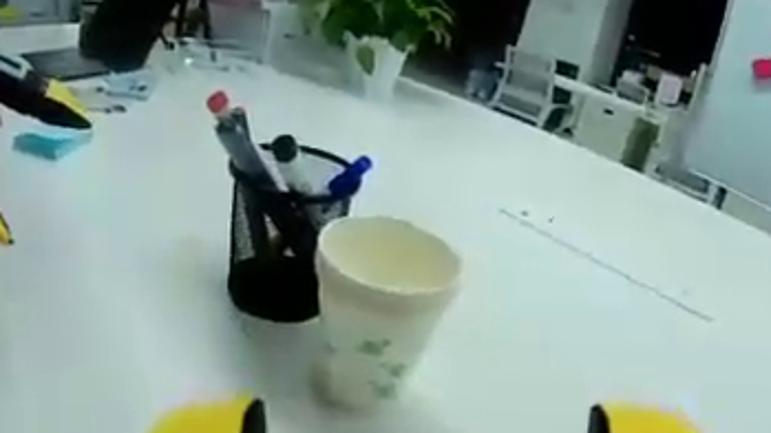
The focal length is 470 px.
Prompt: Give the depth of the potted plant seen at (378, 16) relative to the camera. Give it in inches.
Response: approx. 37.9 in

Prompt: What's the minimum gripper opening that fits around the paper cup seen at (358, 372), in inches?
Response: approx. 2.3 in

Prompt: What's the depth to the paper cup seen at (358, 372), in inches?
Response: approx. 8.8 in

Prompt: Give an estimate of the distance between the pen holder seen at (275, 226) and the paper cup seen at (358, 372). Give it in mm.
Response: approx. 101 mm

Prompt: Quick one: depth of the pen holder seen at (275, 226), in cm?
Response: approx. 26.9 cm

